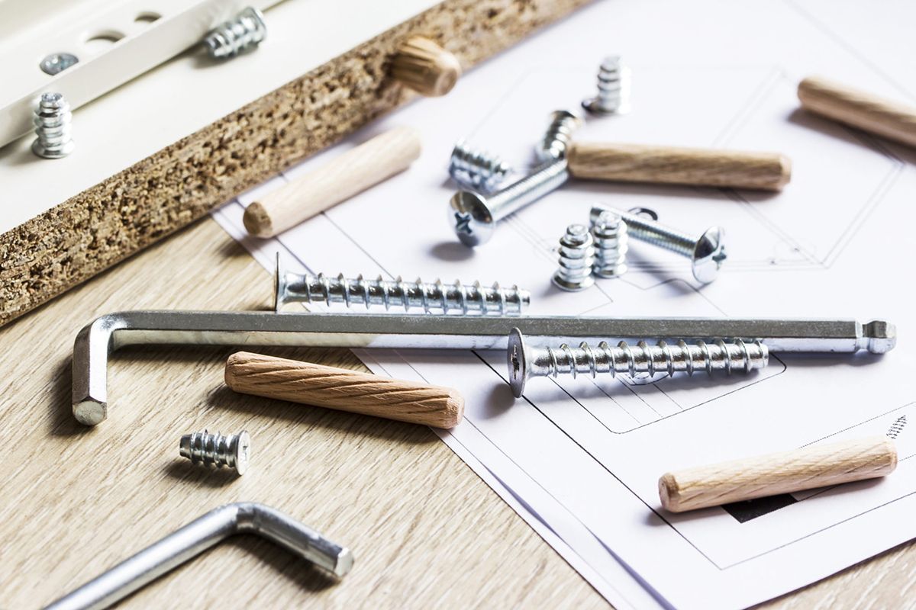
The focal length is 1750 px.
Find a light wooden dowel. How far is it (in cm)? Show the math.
Location: (344, 390)
Edge pixels: (225, 370), (463, 412)
Size in pixels = √((463 - 225)² + (412 - 370)²) = 242 px
Physical size ≈ 4.3 cm
Depth = focal length · physical size / size in pixels = 1750 · 4.3 / 242 = 31.1 cm
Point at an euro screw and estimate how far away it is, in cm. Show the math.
Location: (398, 293)
Edge pixels: (275, 287), (530, 301)
Size in pixels = √((530 - 275)² + (301 - 287)²) = 255 px
Physical size ≈ 4.8 cm
Depth = focal length · physical size / size in pixels = 1750 · 4.8 / 255 = 32.9 cm
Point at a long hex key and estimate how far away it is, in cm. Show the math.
Location: (425, 338)
Edge pixels: (73, 349), (892, 327)
Size in pixels = √((892 - 73)² + (349 - 327)²) = 819 px
Physical size ≈ 15.1 cm
Depth = focal length · physical size / size in pixels = 1750 · 15.1 / 819 = 32.3 cm
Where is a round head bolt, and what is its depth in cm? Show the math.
Location: (709, 255)
Edge pixels: (701, 282), (716, 227)
Size in pixels = √((716 - 701)² + (282 - 227)²) = 57 px
Physical size ≈ 1.1 cm
Depth = focal length · physical size / size in pixels = 1750 · 1.1 / 57 = 33.8 cm
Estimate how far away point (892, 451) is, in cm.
30.4
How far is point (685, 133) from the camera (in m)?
0.38
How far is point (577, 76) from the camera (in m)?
0.40
